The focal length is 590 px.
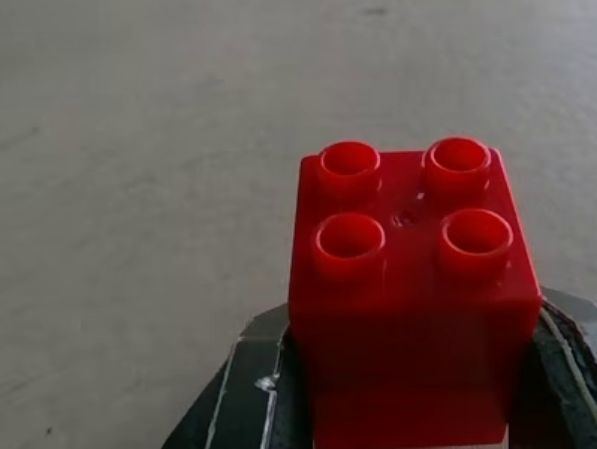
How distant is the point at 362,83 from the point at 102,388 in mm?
119

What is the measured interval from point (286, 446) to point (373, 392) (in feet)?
0.063

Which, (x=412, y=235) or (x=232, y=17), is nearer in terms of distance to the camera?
(x=412, y=235)

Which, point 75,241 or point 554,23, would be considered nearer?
point 75,241

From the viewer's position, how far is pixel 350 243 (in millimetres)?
79

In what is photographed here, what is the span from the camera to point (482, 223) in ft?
0.244

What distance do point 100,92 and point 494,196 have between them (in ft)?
0.554

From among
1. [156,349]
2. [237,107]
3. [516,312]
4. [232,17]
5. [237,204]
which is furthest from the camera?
[232,17]

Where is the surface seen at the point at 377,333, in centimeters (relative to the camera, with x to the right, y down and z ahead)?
(1.0, 1.4, 7.4)

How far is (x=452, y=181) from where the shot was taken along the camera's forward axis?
0.081 meters

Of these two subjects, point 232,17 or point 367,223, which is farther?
point 232,17

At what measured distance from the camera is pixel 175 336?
129mm

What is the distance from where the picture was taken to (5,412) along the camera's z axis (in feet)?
0.399

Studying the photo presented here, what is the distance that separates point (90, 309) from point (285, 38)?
12.6 centimetres

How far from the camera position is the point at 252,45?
220mm

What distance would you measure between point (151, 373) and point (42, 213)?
70mm

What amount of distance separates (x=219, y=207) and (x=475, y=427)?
0.304ft

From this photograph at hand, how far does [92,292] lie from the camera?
0.468ft

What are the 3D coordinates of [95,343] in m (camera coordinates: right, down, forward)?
(-0.044, 0.026, 0.131)

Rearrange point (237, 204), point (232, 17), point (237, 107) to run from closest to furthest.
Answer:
point (237, 204) < point (237, 107) < point (232, 17)

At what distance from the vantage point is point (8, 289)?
14.9cm

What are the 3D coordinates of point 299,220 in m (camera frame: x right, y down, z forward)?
(0.000, 0.000, 0.085)

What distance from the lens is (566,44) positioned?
0.185 metres
